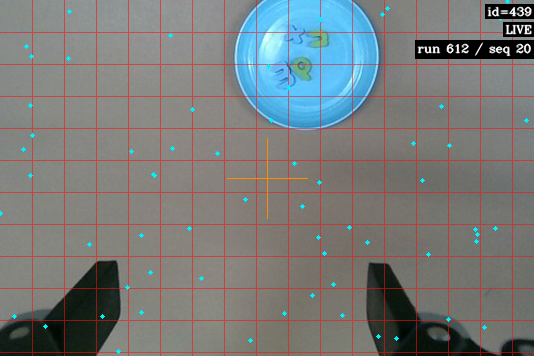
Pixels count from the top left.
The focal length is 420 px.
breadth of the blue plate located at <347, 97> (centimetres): 19.9
